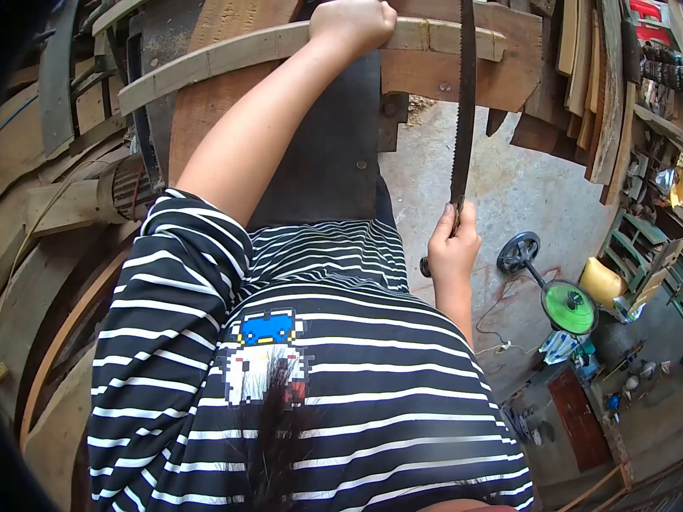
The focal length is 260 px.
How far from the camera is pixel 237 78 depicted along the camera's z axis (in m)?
0.281

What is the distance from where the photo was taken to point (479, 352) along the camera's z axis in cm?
271.7

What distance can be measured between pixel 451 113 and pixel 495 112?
880 mm

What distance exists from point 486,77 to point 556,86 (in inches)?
6.14

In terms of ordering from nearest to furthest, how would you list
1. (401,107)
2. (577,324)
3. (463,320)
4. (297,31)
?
(297,31), (463,320), (401,107), (577,324)

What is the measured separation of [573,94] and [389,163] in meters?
1.021

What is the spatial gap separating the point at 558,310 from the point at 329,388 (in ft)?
5.723

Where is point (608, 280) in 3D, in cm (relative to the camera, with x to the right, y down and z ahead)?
(254.3, 23.7, 152.1)

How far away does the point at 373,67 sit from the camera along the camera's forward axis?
1.035 feet

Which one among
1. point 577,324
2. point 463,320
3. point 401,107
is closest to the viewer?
point 463,320

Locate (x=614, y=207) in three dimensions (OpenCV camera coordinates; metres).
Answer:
(2.512, -0.472, 1.388)

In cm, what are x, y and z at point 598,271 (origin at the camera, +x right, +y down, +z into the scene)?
(251.5, 15.4, 164.0)

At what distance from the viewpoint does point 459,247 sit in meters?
0.308

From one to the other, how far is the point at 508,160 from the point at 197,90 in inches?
59.95

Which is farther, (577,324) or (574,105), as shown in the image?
(577,324)

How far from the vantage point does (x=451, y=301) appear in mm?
328

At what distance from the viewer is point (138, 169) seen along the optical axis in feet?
1.787

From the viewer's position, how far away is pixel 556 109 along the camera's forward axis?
288mm

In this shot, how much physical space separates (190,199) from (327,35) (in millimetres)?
220

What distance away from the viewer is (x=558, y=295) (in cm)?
113.7

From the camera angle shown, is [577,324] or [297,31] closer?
[297,31]

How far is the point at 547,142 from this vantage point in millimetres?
346

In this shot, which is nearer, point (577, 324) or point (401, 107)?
point (401, 107)
